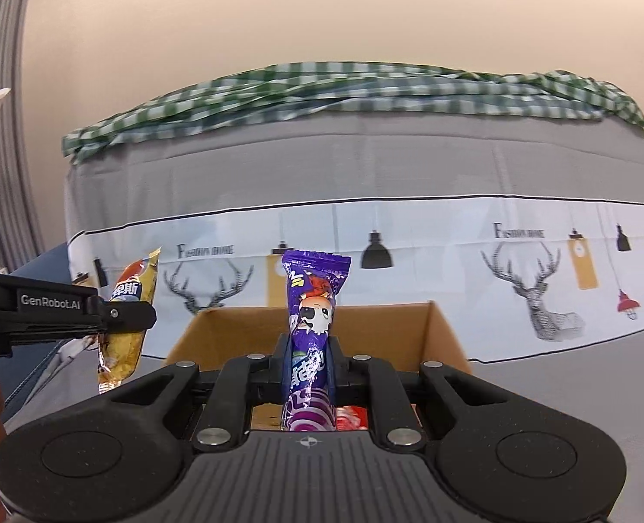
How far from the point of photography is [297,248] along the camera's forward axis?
1.942 ft

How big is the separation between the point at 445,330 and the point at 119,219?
65.1 cm

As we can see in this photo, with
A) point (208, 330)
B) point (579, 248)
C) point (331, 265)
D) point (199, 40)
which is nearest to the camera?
point (331, 265)

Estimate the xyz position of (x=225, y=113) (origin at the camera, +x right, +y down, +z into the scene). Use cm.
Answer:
(-18.3, -28.8, 55.8)

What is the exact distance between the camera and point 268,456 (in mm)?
51

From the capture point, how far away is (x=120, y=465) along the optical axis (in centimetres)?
4.1

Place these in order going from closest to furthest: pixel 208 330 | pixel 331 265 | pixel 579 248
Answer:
pixel 331 265, pixel 208 330, pixel 579 248

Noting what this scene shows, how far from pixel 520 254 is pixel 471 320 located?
172 millimetres

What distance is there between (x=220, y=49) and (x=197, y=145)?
0.313 metres

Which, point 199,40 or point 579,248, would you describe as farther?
point 199,40

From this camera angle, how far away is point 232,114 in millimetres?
560

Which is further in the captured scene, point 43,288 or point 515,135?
point 515,135

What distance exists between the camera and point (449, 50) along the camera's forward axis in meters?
0.650

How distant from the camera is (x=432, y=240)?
56.4 centimetres

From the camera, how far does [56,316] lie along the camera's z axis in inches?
4.11

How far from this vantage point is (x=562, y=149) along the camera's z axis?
55.8 cm

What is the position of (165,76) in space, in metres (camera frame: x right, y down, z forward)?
(-0.406, -0.490, 0.672)

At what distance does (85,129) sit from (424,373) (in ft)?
2.647

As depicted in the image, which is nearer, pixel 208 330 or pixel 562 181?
pixel 208 330

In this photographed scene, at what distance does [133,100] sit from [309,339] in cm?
88.8

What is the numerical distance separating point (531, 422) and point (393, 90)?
626 mm

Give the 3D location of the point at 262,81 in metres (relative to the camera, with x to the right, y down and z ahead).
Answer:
(-0.136, -0.424, 0.666)

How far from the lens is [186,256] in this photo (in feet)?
1.981
